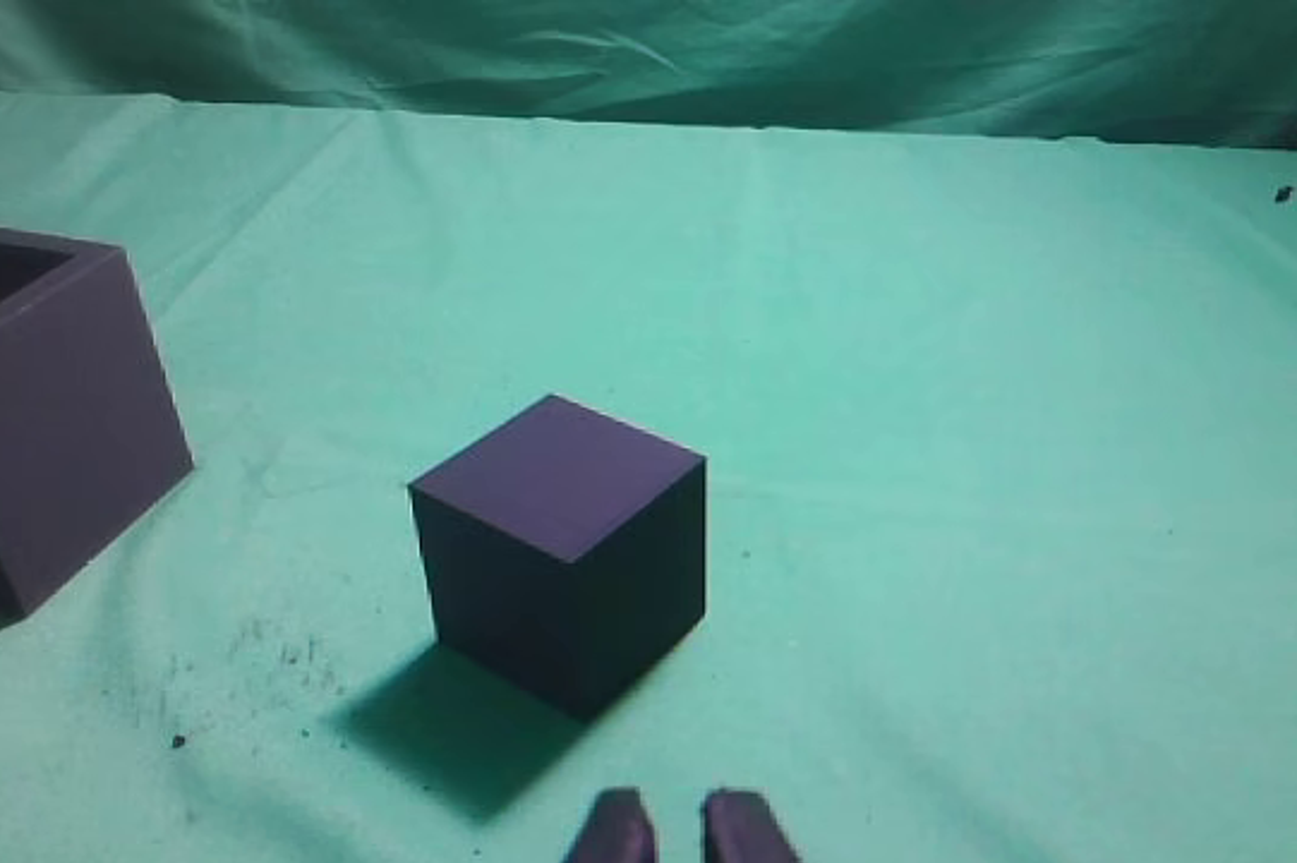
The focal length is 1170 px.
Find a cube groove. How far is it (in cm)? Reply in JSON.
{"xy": [15, 406], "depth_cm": 31.0}
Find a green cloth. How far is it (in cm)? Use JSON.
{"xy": [1058, 478], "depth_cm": 37.8}
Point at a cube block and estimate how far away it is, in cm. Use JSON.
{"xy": [557, 550], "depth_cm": 27.0}
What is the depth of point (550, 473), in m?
0.294
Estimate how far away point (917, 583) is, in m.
0.337
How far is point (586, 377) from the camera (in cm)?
43.0
